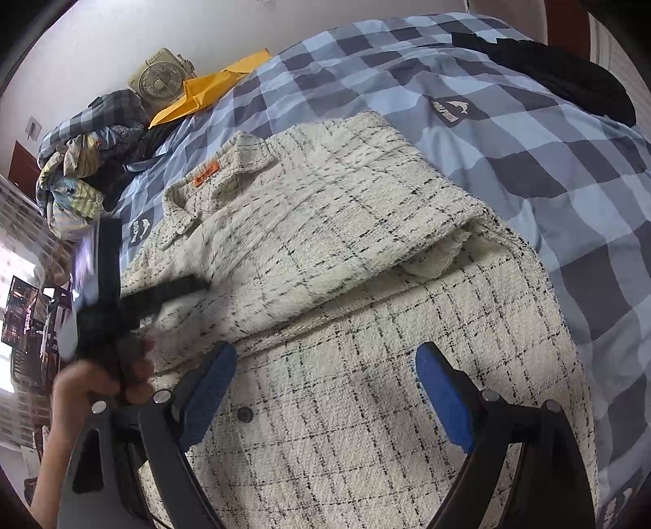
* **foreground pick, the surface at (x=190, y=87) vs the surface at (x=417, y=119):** the surface at (x=417, y=119)
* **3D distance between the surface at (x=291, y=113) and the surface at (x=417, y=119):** 24.4 centimetres
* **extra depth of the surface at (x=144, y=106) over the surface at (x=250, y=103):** 57.9 centimetres
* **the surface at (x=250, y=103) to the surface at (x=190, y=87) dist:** 26.8 centimetres
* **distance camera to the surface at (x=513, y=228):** 19.8 centimetres
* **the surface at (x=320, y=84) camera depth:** 42.4 centimetres
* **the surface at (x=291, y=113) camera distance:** 40.4 centimetres
